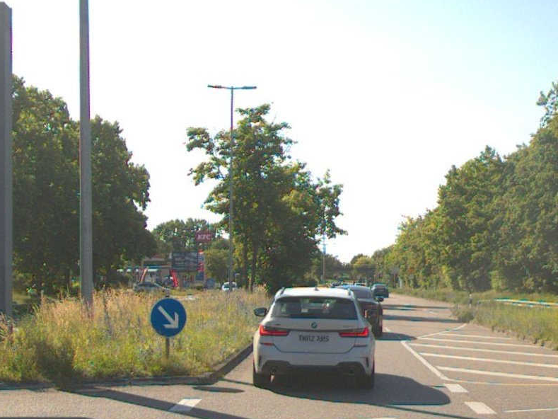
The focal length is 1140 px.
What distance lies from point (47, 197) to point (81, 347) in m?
62.3

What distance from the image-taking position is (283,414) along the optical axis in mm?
13341

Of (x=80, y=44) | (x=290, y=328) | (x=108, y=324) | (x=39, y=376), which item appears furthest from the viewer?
(x=80, y=44)

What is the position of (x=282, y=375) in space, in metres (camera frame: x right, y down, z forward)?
(0.05, 2.23, 16.05)

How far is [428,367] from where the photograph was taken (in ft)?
69.6

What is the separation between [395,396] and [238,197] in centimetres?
4657

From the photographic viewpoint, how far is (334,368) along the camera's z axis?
51.4 feet

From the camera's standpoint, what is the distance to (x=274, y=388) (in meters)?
16.8

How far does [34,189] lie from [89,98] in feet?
173

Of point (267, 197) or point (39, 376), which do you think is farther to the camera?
point (267, 197)

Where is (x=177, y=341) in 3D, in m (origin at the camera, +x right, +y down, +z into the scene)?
(-1.81, 2.25, 20.57)

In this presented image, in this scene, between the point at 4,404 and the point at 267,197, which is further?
the point at 267,197

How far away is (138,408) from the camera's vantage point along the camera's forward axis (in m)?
13.9

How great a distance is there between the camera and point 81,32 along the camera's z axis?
75.7 feet

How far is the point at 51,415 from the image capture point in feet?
43.0

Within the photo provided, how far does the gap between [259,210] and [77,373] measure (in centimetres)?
4420

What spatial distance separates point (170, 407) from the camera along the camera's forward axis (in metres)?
13.9

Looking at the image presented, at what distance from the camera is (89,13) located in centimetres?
2322

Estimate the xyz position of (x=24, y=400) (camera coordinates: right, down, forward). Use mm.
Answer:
(-3274, 2351, 14922)

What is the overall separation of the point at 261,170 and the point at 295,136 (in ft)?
8.40

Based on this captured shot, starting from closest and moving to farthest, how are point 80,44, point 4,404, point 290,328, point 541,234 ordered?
point 4,404, point 290,328, point 80,44, point 541,234

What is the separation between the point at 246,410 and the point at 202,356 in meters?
5.53

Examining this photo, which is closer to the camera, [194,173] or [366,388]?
[366,388]
